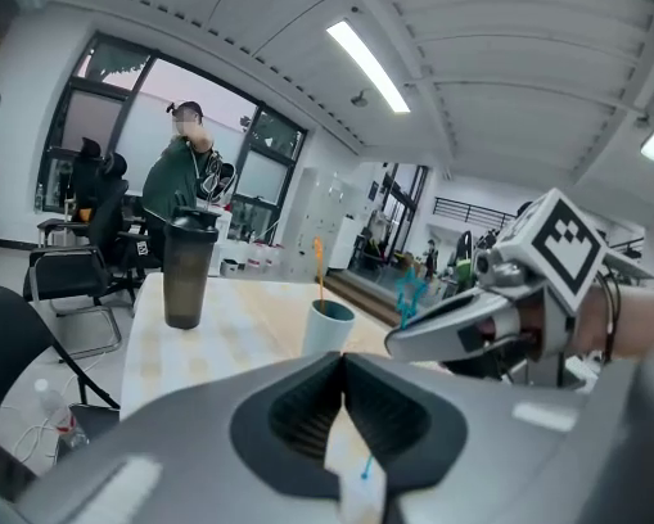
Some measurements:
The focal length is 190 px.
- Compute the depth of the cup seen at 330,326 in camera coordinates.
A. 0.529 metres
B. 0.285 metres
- B
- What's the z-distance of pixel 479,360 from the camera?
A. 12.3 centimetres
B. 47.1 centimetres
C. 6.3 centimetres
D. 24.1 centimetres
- A
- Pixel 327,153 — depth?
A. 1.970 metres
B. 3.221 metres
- B
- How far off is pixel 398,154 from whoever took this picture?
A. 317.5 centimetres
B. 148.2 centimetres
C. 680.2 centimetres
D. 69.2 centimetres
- A
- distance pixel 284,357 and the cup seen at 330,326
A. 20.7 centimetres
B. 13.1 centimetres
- B
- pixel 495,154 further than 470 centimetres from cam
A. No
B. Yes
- A
